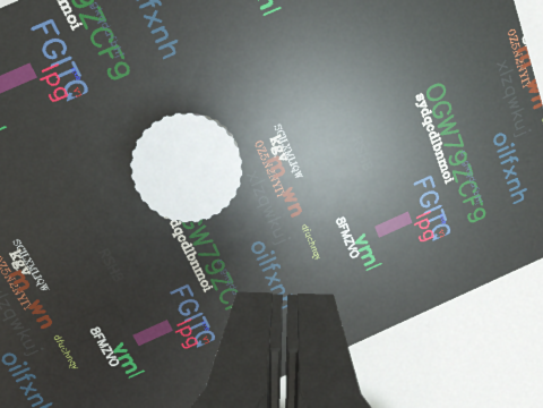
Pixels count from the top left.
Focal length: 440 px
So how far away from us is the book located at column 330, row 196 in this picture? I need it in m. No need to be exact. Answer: about 0.16 m
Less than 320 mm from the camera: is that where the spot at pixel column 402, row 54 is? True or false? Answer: true
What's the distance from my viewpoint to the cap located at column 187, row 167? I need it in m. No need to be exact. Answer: about 0.12 m
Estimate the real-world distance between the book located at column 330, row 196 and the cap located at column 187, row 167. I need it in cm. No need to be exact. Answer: about 6 cm
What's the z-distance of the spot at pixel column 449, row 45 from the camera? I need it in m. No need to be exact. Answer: about 0.15 m
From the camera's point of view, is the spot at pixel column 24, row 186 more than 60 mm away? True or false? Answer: true
